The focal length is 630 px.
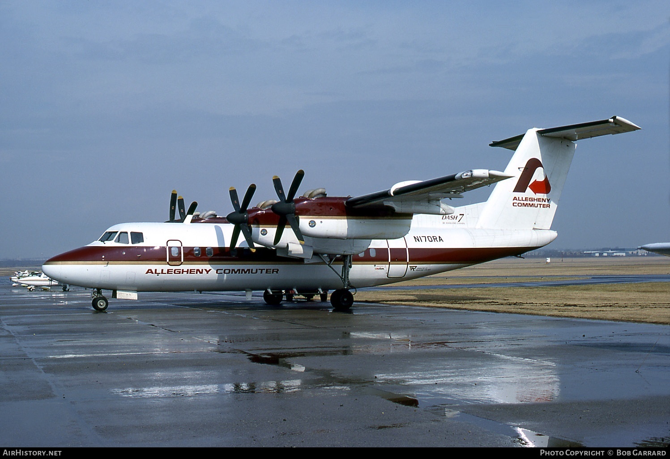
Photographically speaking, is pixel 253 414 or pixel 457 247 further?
pixel 457 247

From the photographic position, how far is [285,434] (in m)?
6.37

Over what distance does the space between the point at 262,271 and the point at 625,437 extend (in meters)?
19.2

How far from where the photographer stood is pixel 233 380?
30.8 feet

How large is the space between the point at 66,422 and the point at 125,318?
13.8 metres

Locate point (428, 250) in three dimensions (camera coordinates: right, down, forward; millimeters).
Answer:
(3920, 895, 26500)

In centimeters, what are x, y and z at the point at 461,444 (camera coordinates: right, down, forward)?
(121, 204, 599)

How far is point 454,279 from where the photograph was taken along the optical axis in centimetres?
5356

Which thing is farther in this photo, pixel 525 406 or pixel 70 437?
pixel 525 406

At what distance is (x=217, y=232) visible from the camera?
965 inches

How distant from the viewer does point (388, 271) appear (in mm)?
26453

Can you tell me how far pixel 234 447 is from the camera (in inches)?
233

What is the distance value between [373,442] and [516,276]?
181 feet

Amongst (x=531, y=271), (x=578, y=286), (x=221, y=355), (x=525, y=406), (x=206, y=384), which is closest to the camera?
(x=525, y=406)

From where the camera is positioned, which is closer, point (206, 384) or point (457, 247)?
point (206, 384)

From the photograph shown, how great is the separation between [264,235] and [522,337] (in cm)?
1128

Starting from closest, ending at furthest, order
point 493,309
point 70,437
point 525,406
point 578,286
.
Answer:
point 70,437, point 525,406, point 493,309, point 578,286

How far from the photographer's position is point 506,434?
20.9 ft

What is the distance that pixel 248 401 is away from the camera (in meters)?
7.93

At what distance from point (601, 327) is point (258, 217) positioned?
12.1 meters

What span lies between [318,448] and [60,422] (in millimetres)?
2992

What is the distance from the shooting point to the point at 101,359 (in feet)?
37.7

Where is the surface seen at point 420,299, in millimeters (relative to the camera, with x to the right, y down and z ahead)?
(3928, 3181, 28766)
